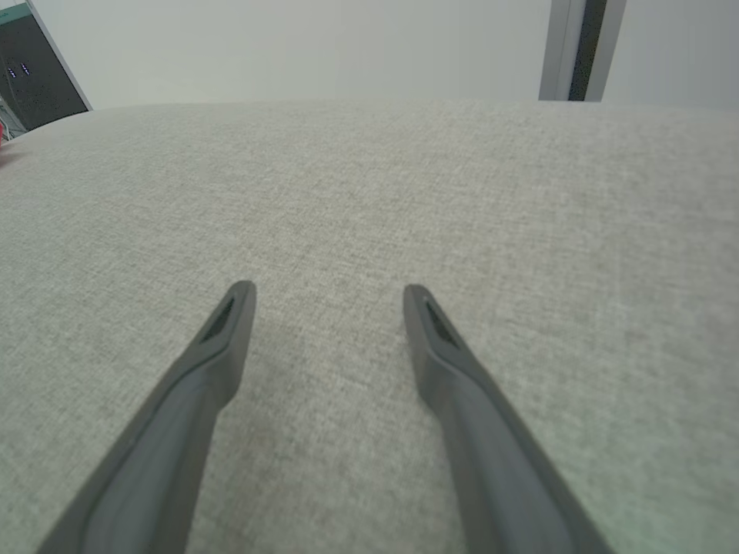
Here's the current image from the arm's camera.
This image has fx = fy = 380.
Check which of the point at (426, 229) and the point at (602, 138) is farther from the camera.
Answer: Probably the point at (602, 138).
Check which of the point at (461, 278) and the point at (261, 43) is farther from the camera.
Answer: Probably the point at (261, 43).
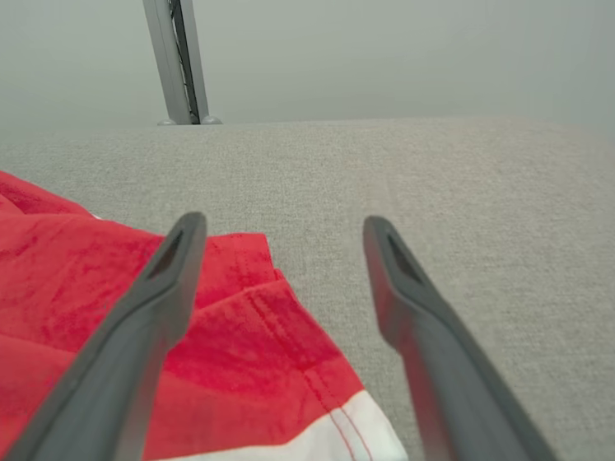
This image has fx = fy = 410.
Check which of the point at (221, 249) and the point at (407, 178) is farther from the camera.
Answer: Probably the point at (407, 178).
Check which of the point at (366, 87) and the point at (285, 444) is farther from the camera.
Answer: Probably the point at (366, 87).
